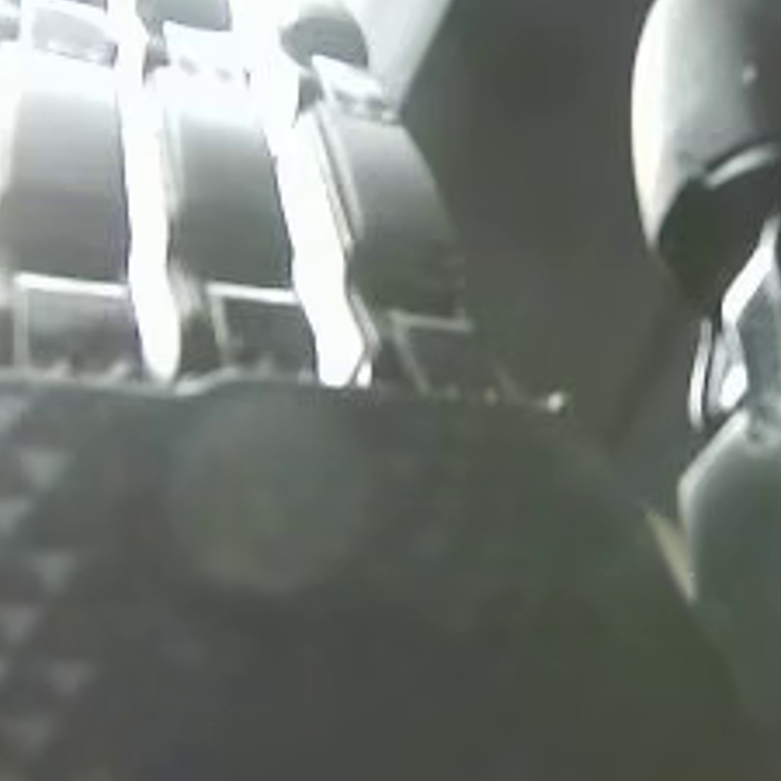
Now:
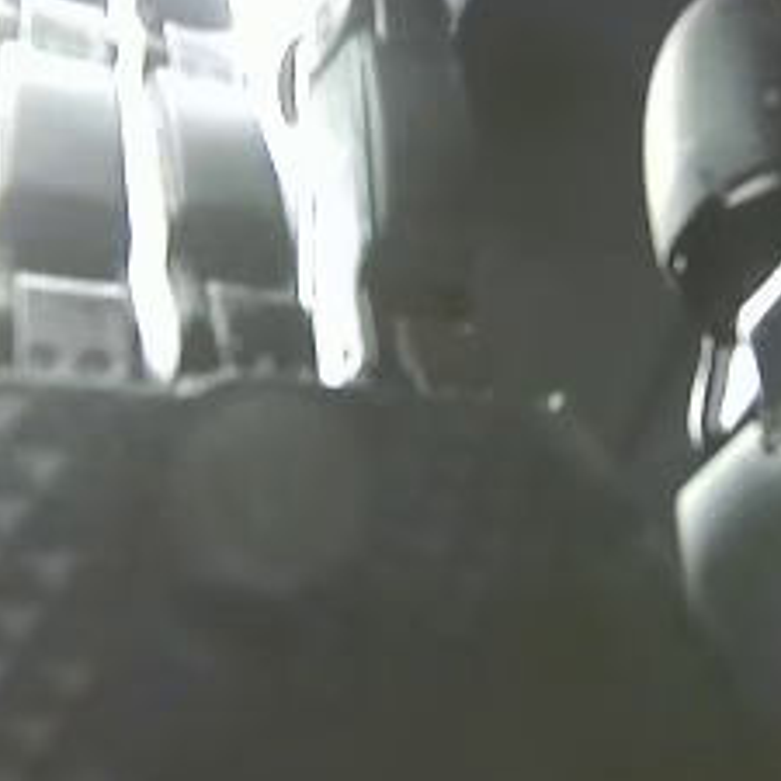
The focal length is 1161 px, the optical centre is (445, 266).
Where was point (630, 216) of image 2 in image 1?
[624, 186]
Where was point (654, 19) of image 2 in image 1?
out of view
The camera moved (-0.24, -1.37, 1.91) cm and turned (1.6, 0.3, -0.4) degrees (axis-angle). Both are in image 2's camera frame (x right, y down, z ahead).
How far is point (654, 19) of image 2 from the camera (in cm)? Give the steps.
In image 1: out of view, so can't triangulate
Depth ≈ 111.4 cm
